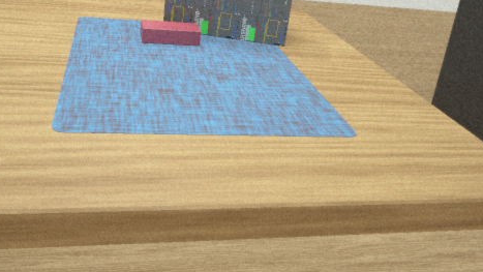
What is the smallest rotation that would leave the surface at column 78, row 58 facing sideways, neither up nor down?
90 deg
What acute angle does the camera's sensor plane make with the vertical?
26 deg
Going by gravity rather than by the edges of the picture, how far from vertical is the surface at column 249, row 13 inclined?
0 deg
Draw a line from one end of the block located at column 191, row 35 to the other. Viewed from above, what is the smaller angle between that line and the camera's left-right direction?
13 deg
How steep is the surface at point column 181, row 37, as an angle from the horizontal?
90 deg
